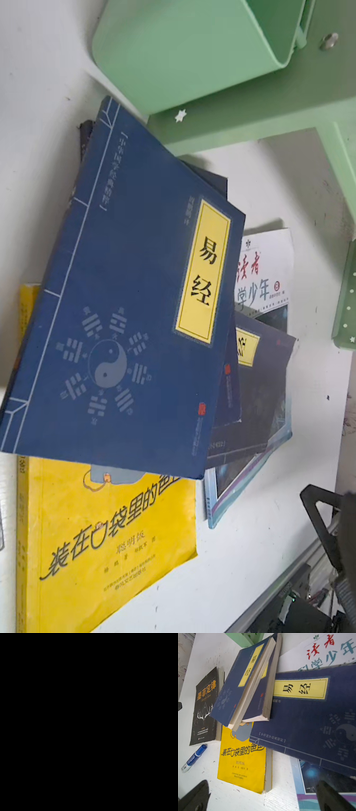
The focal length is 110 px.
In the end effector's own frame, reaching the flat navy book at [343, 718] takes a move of 108 millimeters right, 24 millimeters up and 70 millimeters forward.
